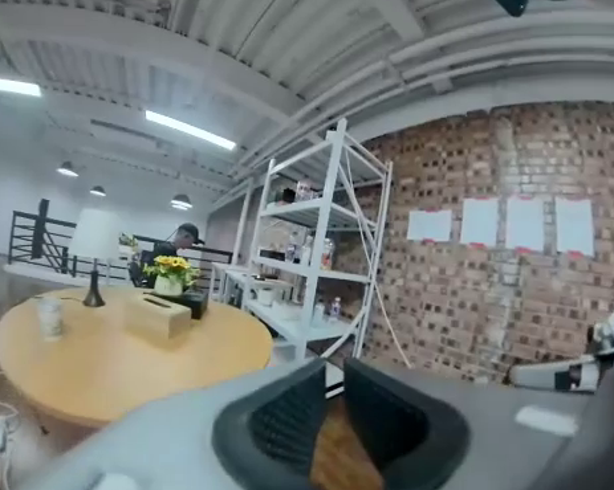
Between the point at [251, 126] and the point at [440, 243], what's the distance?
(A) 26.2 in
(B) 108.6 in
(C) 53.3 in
B
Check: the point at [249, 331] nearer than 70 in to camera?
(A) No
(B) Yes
B
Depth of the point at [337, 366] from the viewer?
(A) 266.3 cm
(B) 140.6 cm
B
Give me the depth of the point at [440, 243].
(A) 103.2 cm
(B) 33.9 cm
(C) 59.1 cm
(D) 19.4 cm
A
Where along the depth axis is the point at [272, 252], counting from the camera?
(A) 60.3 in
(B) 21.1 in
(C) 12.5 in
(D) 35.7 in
A
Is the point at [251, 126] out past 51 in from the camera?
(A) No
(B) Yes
B
